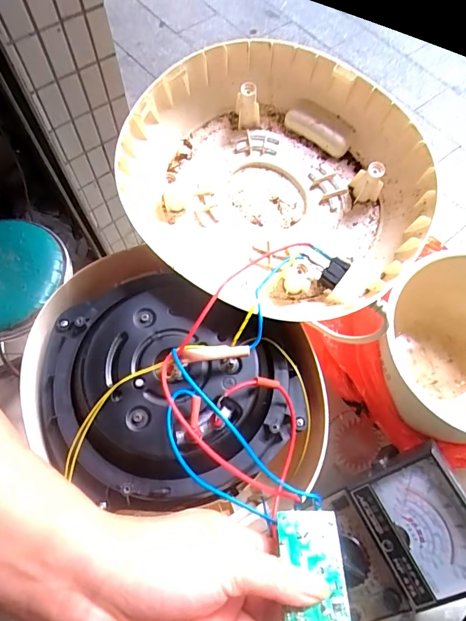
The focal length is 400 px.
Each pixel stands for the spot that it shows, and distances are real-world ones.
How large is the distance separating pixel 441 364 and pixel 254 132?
0.363 meters

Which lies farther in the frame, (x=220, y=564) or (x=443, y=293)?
(x=443, y=293)

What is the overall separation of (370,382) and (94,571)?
1.053 ft

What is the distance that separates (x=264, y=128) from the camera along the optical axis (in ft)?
1.362

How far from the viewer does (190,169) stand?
393 millimetres

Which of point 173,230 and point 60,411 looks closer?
point 60,411

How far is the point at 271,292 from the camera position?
0.363m

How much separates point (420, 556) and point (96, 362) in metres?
0.324

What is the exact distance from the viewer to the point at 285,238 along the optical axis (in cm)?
38.0

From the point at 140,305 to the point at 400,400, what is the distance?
0.284 m

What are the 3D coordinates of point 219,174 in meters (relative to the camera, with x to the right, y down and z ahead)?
(-0.013, -0.131, 0.389)

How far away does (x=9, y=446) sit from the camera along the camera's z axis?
0.258 m

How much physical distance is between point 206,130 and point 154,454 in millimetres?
309

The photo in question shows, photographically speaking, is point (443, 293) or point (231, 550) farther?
point (443, 293)

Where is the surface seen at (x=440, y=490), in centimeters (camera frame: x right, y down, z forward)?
(18.1, 15.7, 35.1)

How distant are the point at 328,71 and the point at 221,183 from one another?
0.141 metres

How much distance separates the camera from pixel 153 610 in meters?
0.196

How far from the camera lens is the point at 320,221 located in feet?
1.250

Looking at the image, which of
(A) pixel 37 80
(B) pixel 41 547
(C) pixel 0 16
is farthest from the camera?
(A) pixel 37 80

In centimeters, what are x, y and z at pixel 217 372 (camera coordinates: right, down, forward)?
(-1.3, 4.9, 31.6)

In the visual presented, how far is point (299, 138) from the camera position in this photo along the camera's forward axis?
0.406 metres

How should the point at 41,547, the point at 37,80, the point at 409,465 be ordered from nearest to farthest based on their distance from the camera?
the point at 41,547 < the point at 409,465 < the point at 37,80

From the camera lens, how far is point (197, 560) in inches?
8.38
